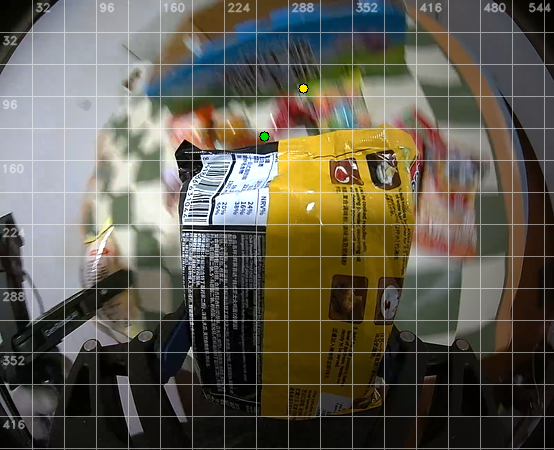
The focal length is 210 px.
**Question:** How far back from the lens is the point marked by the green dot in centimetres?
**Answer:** 21.2

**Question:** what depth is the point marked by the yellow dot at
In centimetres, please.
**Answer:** 19.6

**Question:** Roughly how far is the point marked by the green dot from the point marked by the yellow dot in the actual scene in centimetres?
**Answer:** 7.4

